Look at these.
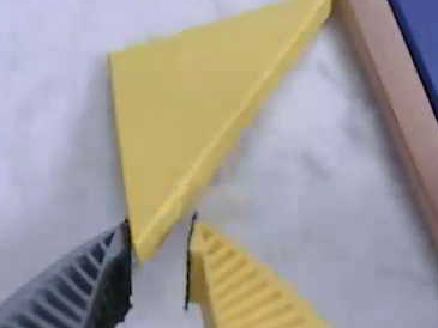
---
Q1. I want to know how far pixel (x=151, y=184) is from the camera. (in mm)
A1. 132 millimeters.

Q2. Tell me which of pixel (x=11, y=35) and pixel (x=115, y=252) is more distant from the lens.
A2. Pixel (x=11, y=35).

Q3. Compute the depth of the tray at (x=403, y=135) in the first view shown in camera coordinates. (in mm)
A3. 161 millimeters.

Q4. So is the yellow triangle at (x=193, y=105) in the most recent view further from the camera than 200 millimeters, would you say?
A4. No.

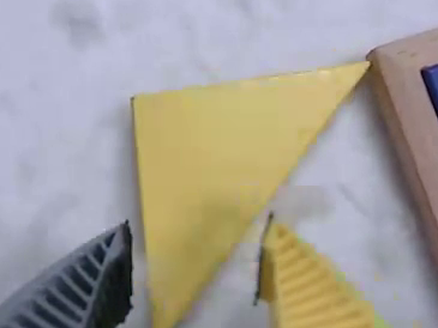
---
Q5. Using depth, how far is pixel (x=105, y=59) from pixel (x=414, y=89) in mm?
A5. 92 millimeters.

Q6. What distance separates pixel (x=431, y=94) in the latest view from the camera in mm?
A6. 161 millimeters.

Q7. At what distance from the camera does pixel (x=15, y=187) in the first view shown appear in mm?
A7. 163 millimeters.

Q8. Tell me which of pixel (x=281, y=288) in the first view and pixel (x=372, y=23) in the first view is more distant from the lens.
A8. Pixel (x=372, y=23) in the first view.

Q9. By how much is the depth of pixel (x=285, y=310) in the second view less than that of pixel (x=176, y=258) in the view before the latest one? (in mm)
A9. 62 millimeters.

